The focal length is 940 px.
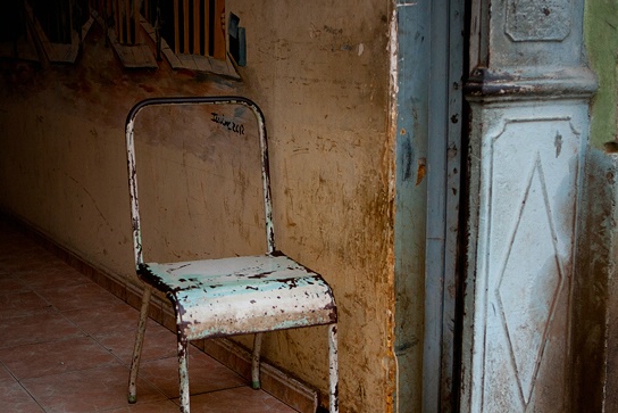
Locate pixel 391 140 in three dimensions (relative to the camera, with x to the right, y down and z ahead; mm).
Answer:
(226, -181, 2593)

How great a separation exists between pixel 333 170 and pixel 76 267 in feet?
8.49

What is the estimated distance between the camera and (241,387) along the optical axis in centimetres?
337

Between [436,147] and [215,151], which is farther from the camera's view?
[215,151]

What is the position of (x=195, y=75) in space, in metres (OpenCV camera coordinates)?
(-0.45, -0.52, 3.72)

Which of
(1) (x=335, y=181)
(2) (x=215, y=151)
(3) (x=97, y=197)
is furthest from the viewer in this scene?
(3) (x=97, y=197)

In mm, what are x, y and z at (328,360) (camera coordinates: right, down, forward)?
(58, 448, 2732)

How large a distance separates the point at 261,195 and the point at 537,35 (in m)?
1.27

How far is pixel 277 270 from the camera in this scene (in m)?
2.76

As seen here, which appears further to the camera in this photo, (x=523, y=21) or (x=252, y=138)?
(x=252, y=138)

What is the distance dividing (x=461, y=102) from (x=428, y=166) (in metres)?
0.21

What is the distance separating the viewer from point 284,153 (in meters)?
3.13

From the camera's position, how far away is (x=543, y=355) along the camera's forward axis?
2536 millimetres

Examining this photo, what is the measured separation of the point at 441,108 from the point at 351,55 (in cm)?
31

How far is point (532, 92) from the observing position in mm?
2332

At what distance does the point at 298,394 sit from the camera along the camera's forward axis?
3.15m

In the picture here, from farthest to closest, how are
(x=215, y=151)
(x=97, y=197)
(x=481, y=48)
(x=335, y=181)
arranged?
1. (x=97, y=197)
2. (x=215, y=151)
3. (x=335, y=181)
4. (x=481, y=48)

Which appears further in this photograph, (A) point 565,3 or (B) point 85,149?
(B) point 85,149

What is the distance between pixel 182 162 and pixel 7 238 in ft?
7.90

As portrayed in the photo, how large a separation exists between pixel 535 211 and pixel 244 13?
1375mm

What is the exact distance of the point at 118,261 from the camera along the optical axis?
15.0 feet

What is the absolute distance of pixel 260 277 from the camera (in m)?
2.68

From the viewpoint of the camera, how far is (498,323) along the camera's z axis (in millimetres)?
2447
